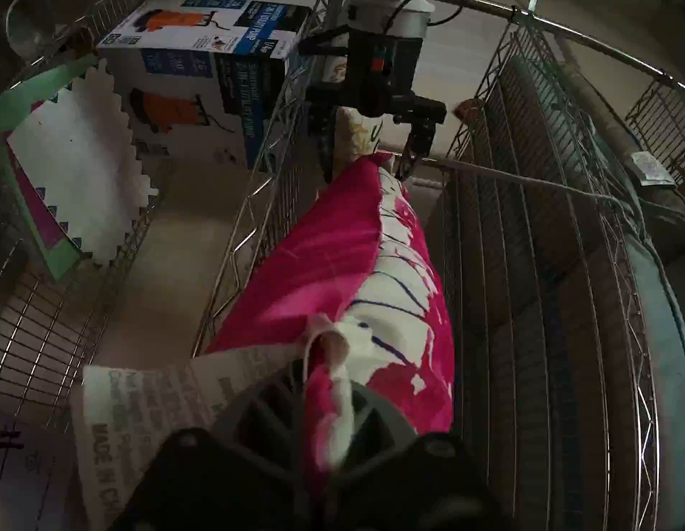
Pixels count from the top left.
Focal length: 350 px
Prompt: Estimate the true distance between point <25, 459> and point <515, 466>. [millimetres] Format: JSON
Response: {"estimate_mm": 542}

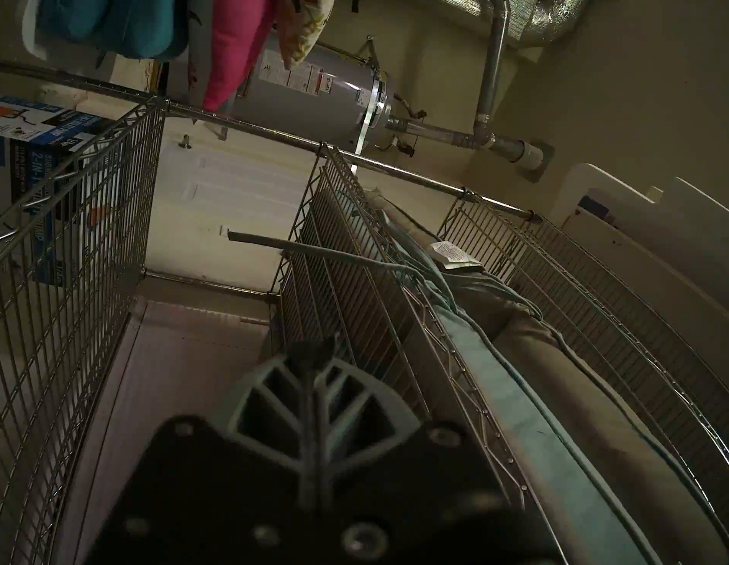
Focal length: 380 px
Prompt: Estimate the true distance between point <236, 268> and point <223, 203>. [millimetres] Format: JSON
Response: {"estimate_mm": 507}

